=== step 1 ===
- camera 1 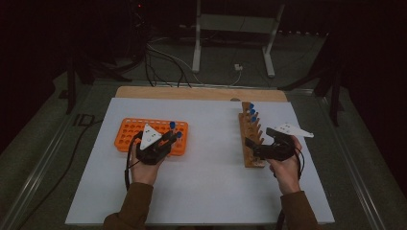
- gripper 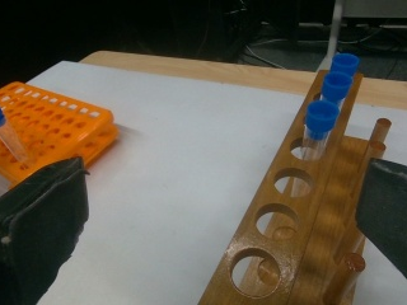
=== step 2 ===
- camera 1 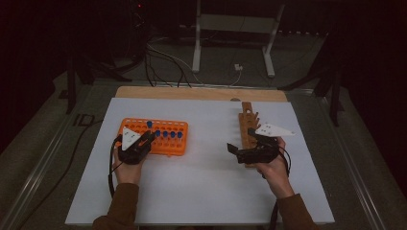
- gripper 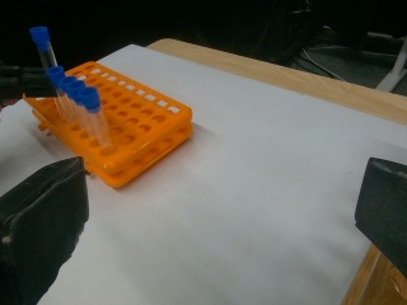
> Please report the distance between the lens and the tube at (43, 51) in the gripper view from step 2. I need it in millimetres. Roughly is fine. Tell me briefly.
Estimated at 272 mm.
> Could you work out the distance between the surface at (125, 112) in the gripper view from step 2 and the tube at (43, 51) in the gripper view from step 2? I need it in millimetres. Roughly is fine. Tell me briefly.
Somewhere around 105 mm.
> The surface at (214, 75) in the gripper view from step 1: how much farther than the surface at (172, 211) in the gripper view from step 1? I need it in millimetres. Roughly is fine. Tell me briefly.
By about 221 mm.
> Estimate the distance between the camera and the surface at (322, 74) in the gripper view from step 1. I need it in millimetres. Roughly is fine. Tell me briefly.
244 mm, roughly.
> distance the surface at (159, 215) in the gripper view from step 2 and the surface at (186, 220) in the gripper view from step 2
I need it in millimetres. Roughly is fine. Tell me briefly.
Approximately 28 mm.
